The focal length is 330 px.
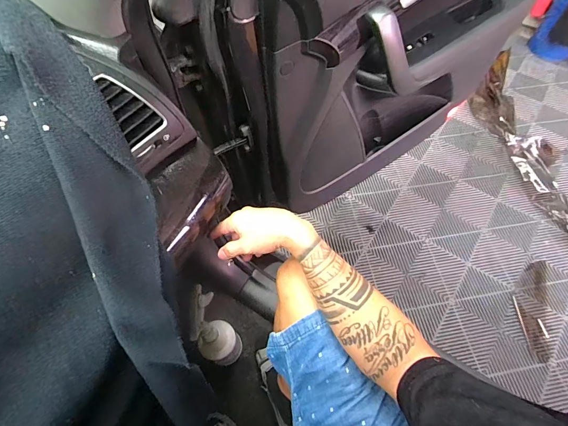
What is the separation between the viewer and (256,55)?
0.55m

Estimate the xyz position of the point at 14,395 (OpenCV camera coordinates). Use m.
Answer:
(-0.235, 0.159, 0.293)

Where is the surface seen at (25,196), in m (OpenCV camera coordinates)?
(-0.223, -0.014, 0.288)

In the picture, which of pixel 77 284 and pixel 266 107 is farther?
pixel 266 107

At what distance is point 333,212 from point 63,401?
4.541 feet

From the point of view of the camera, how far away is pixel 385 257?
151.1cm

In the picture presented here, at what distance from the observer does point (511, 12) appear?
2.731 ft

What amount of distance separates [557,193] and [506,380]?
96.6 centimetres

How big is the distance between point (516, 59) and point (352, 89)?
2.24 meters

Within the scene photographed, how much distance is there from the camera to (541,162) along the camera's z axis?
1712 mm

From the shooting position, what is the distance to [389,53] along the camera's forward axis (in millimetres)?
616

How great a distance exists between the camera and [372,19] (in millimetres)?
567

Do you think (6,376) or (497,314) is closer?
(6,376)

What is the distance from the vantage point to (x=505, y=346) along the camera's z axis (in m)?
1.30

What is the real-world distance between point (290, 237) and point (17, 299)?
0.892 feet

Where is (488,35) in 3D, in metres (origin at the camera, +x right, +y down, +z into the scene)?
(0.524, -0.455, 0.842)

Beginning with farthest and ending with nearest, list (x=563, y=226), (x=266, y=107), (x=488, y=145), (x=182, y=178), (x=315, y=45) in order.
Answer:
1. (x=488, y=145)
2. (x=563, y=226)
3. (x=266, y=107)
4. (x=315, y=45)
5. (x=182, y=178)

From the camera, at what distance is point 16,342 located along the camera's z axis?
0.29 meters

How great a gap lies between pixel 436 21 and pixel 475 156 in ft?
4.04

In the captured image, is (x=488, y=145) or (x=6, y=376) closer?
(x=6, y=376)

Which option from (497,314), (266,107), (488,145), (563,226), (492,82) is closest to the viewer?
(266,107)

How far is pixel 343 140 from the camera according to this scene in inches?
32.07

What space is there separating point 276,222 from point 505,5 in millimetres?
847
